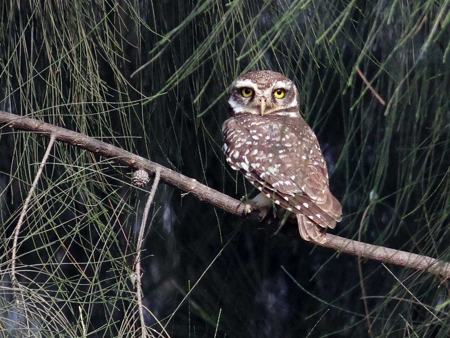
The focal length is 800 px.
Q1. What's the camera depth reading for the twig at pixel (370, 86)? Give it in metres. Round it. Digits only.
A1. 0.8

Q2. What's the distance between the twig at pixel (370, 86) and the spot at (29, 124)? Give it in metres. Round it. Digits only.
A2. 0.5

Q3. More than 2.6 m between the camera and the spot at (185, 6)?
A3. nope

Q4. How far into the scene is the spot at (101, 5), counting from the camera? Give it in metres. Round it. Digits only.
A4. 1.2

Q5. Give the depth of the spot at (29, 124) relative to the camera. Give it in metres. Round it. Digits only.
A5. 1.1

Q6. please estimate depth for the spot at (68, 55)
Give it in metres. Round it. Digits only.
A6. 1.2

